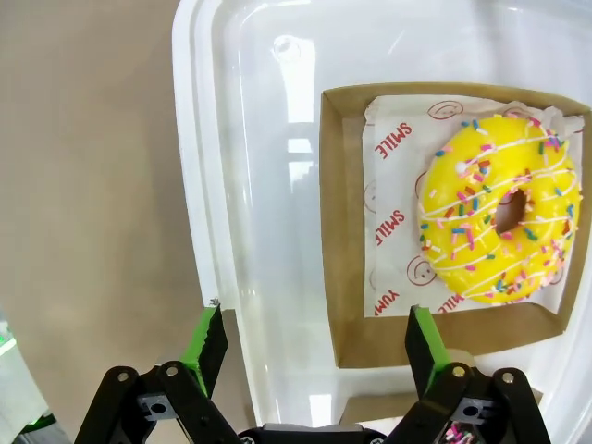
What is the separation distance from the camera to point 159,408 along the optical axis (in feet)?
0.32

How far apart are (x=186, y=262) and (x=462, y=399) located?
159 mm

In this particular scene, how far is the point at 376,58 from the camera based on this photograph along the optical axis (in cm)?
14.4

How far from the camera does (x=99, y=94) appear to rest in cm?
16.5

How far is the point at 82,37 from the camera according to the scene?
0.510 feet

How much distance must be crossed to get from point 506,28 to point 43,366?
44.5cm

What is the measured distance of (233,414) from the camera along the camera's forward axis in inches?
8.81

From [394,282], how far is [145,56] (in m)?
0.19

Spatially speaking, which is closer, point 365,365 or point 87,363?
point 365,365

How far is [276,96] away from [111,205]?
11.9 cm

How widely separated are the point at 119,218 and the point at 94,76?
9.0 centimetres

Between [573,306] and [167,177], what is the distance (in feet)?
0.80

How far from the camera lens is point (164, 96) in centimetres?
16.4

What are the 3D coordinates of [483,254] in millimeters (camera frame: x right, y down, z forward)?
(84, 11, 134)

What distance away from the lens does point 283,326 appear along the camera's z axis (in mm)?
190

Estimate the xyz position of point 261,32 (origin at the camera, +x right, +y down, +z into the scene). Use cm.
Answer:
(-1.7, -9.4, 14.2)

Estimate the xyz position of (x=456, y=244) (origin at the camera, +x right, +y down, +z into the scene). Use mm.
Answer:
(70, 7, 136)

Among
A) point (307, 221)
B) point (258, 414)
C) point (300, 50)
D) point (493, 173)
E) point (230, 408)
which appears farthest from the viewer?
point (230, 408)

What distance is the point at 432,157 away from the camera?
15.7cm

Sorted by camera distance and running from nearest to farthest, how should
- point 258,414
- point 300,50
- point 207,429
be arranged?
point 207,429
point 300,50
point 258,414

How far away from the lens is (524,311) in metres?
0.17

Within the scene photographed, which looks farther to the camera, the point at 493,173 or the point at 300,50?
the point at 300,50

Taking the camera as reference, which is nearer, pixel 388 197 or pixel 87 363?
pixel 388 197
